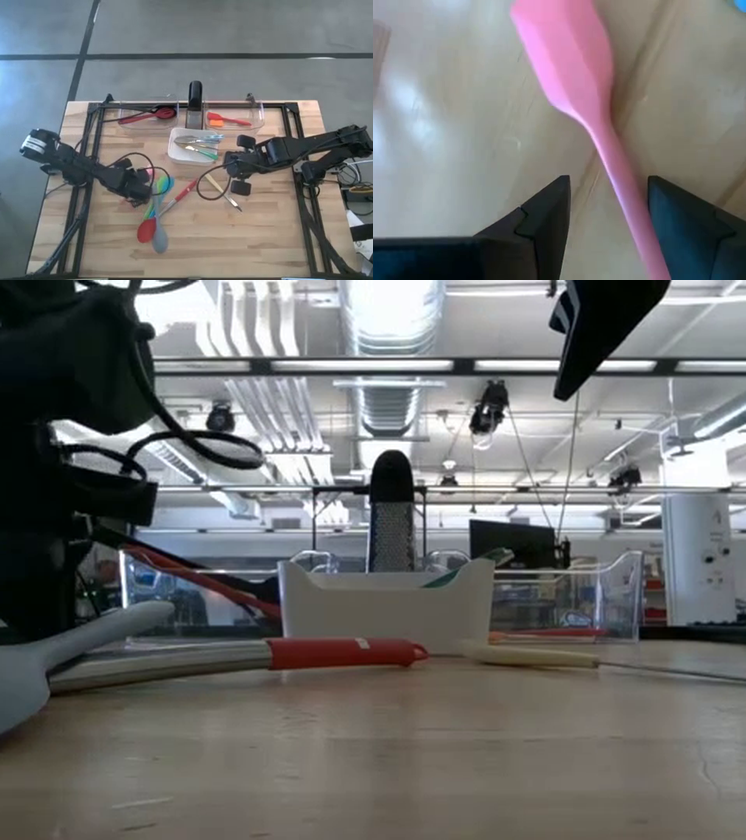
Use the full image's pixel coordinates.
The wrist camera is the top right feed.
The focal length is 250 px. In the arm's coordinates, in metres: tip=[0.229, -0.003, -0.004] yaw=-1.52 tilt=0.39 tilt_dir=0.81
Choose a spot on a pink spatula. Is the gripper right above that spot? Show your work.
Pink spatula: at (584, 92)
Where the gripper would land: (610, 185)
Error right in the image ≈ -0.009 m
Error up in the image ≈ 0.040 m
Image right, in the arm's axes = (cos(yaw), sin(yaw)) = (cos(-1.52), sin(-1.52)) = (0.051, -0.999)
Image up, in the arm's axes = (-sin(yaw), cos(yaw)) = (0.999, 0.051)
Move = error right × image right + error up × image up = -0.009 × (0.051, -0.999) + 0.040 × (0.999, 0.051) = (0.040, 0.011) m
Goal = tip + move = (0.229, -0.003) + (0.040, 0.011) = (0.269, 0.008) m
Length of the move = √(0.040² + 0.011²) = 0.041 m
Lined up (within 0.02 m)? 0.041 ≥ 0.02, so no
